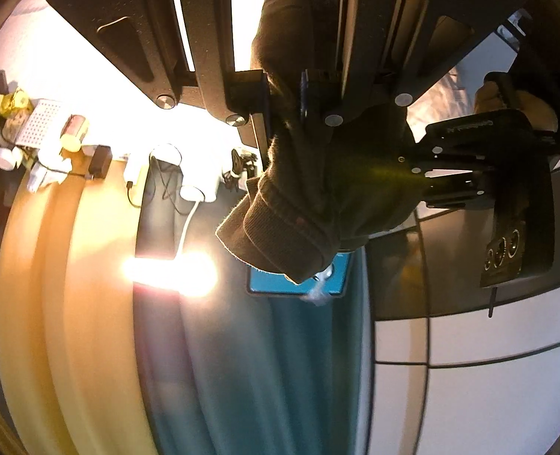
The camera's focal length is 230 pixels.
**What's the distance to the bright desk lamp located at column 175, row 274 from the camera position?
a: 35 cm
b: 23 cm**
a

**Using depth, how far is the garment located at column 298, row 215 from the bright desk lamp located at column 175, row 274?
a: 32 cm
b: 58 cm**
a

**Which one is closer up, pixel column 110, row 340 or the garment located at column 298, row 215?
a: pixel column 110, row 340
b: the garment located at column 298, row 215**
b

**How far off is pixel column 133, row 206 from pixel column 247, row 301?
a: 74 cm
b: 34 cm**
b

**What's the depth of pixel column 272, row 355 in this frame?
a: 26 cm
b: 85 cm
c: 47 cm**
c

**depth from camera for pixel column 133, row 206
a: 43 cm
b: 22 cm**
a

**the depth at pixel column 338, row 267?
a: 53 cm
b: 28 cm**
a

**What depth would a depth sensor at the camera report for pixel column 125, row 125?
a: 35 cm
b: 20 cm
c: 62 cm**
a

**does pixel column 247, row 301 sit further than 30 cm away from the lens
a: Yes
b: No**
a

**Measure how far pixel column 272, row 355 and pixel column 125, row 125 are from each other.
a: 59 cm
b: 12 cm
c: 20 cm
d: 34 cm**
a

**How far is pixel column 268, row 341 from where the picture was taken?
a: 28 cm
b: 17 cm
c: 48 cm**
c

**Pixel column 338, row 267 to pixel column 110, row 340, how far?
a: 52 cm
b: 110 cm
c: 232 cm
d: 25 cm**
a

